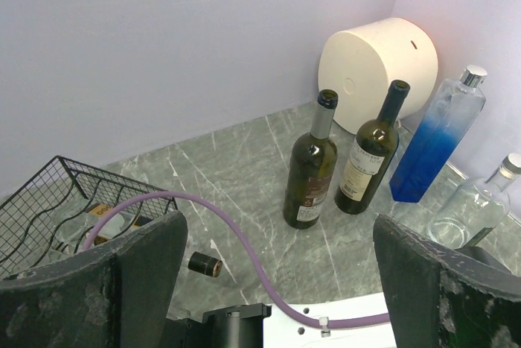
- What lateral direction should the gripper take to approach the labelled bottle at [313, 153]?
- right
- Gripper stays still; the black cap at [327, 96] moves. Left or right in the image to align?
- left
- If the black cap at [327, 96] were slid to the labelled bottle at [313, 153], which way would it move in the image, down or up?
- down
